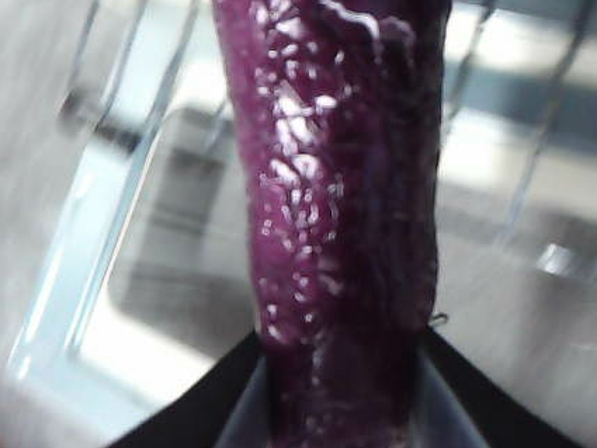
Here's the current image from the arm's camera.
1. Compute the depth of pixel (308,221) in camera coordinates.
Roughly 10.2 centimeters.
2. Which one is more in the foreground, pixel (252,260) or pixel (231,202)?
Pixel (252,260).
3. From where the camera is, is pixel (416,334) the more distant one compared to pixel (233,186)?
No.
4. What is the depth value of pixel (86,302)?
Roughly 26.3 centimeters.
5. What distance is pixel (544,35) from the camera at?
Roughly 21.6 centimeters.
